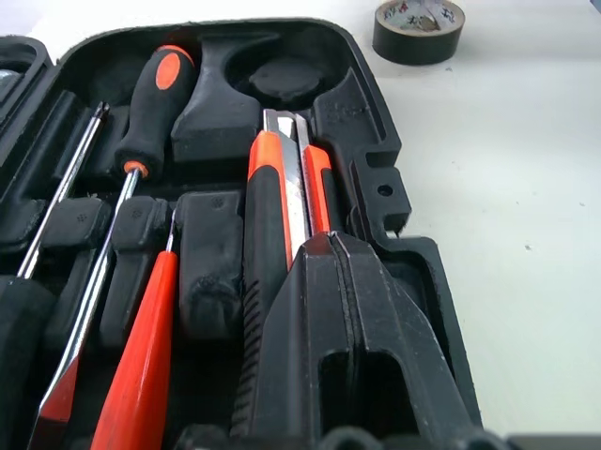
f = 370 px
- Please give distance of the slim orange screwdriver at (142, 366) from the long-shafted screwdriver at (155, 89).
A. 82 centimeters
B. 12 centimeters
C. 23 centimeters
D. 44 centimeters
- B
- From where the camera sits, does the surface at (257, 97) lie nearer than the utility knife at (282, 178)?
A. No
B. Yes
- A
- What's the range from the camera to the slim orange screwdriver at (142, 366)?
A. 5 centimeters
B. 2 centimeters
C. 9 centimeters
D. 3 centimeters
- C
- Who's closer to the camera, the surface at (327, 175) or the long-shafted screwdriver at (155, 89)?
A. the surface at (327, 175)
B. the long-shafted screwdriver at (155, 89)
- A
